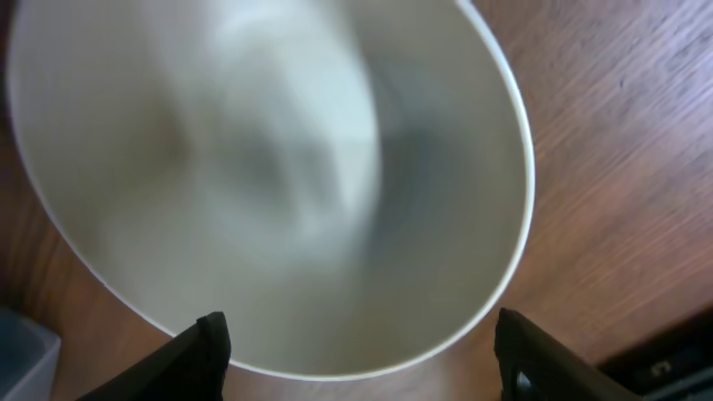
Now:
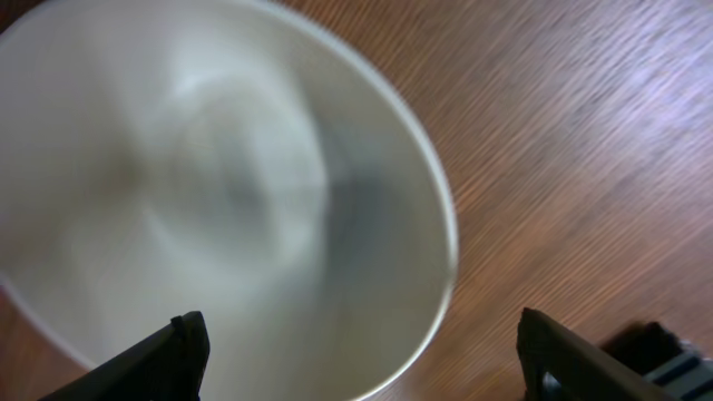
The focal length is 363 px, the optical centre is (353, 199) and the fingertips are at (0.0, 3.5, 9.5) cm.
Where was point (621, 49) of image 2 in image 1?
out of view
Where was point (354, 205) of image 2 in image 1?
[405, 161]
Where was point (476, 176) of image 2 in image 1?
[545, 131]
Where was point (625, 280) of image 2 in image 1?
[712, 255]
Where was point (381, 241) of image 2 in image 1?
[434, 200]
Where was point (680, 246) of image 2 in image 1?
out of view
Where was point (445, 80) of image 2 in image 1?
[519, 16]
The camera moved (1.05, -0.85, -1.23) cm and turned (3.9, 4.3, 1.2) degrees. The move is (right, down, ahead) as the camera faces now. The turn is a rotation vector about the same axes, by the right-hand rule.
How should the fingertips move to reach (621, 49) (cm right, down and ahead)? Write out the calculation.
Match in image 1: out of view, so can't triangulate
Depth ~ 14.2 cm
Right of the camera = (x - centre x) * depth / focal length = (621 - 353) * 14.2 / 363 = 10.5 cm
Down from the camera = (y - centre y) * depth / focal length = (49 - 199) * 14.2 / 363 = -5.9 cm
Offset = (right, down, depth) - fingertips = (10.5, -5.9, 14.2) - (0.0, 3.5, 9.5) = (10.5, -9.4, 4.7) cm
Between the fingers? no
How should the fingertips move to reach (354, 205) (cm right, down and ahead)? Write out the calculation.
Match in image 1: (405, 161)
Lens distortion: small
With the camera's turn undone = (405, 161) rotated by (-3.9, -4.3, -1.2) degrees = (377, 185)
Parallax in x = 377 - 354 = 23 px
Pixels from centre = 377 - 353 = 24 px
Depth = (focal length * move right - pixels from centre * move ahead) / parallax = (363 * 1.05 - 24 * (-1.23)) / 23 = (381.15 - (-29.52)) / 23 = 410.67 / 23 = 17.9 cm
Right of the camera = (x - centre x) * depth / focal length = (354 - 353) * 17.9 / 363 = 0.0 cm
Down from the camera = (y - centre y) * depth / focal length = (205 - 199) * 17.9 / 363 = 0.3 cm
Offset = (right, down, depth) - fingertips = (0.0, 0.3, 17.9) - (0.0, 3.5, 9.5) = (0.0, -3.2, 8.4) cm
Between the fingers? no
